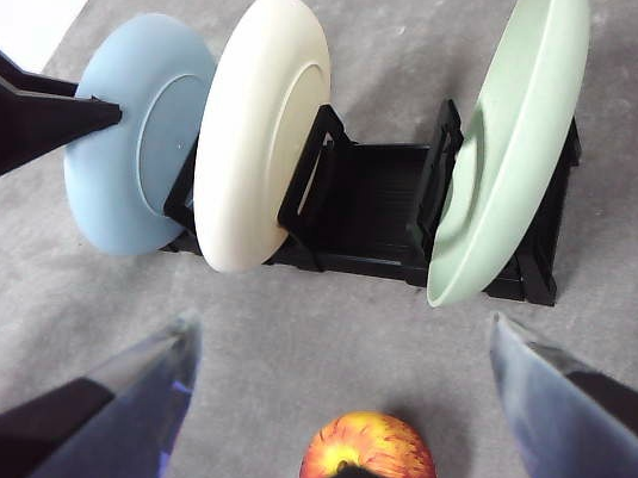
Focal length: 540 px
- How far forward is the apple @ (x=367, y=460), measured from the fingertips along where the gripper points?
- approx. 101 mm
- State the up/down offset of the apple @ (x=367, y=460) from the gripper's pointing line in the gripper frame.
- 143 mm down
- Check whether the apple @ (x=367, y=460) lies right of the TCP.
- yes
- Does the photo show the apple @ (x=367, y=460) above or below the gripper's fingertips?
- below
